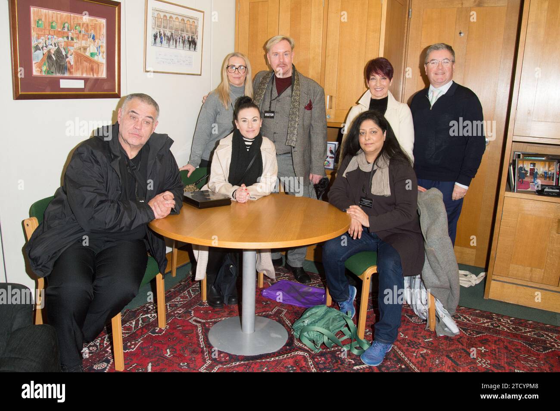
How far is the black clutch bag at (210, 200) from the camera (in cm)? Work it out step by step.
Edge pixels: (183, 199), (230, 199)
Real size ≈ 27.3 cm
Size in the image = 230 - 183 = 47 px
Focal length ≈ 460 px
Depth = focal length · real size / size in the image = 460 · 27.3 / 47 = 267.2 cm
